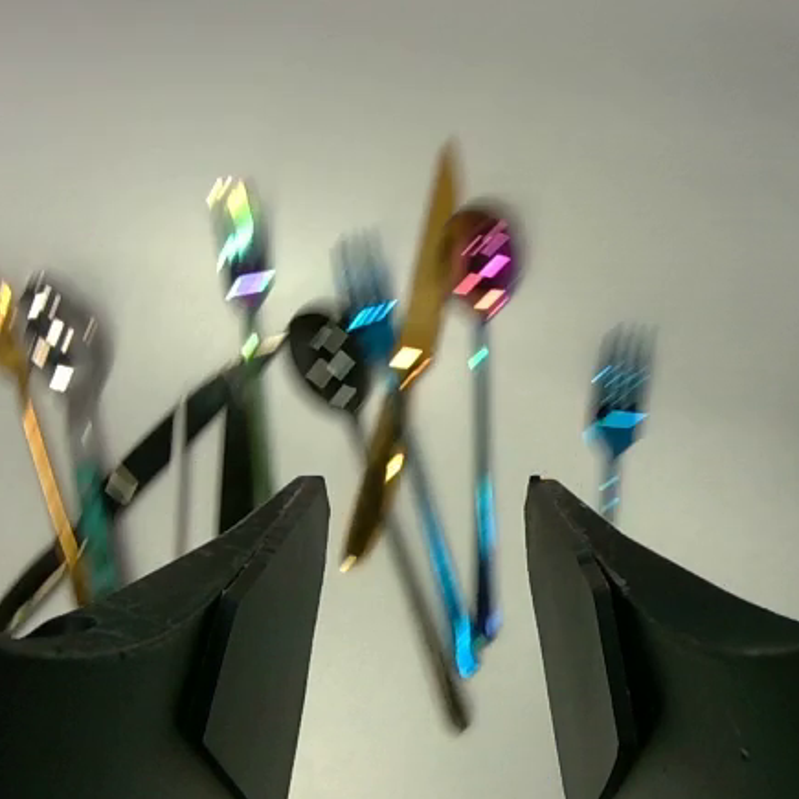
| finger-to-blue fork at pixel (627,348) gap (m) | 0.227 |
